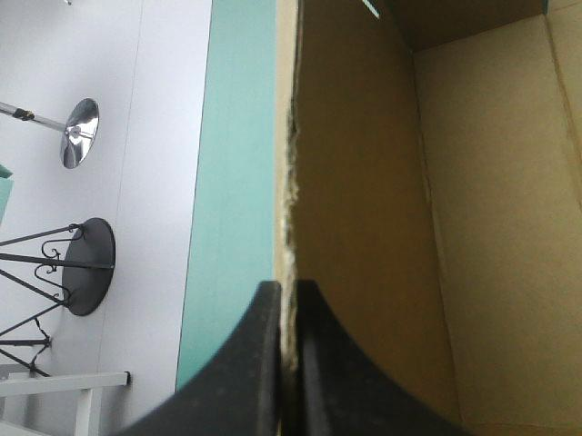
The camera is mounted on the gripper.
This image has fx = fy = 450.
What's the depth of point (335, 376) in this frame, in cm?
7.4
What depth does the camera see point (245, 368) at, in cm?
7.6
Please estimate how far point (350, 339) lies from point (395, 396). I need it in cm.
1.8
